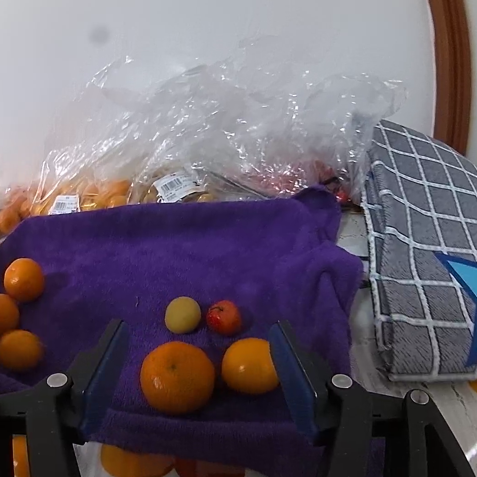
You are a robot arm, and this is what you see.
Query: how wide is the small yellow fruit at 182,313, more than 10 mm?
Result: yes
Query: will need to grip the small red fruit at 223,317, how wide is it
Result: about 23 mm
Query: how far apart the purple towel at 175,248 and the small yellow fruit at 182,313
Result: about 99 mm
